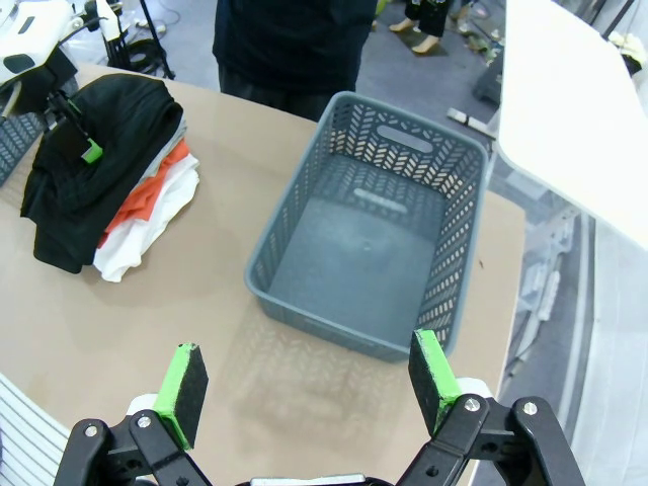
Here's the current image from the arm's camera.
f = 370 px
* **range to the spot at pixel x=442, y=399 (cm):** 10
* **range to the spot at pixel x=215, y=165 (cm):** 54
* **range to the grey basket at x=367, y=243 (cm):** 52
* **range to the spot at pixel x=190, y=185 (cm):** 50
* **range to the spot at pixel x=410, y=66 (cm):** 199
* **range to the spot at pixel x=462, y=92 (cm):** 195
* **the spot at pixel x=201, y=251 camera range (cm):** 49
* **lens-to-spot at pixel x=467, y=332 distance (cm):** 48
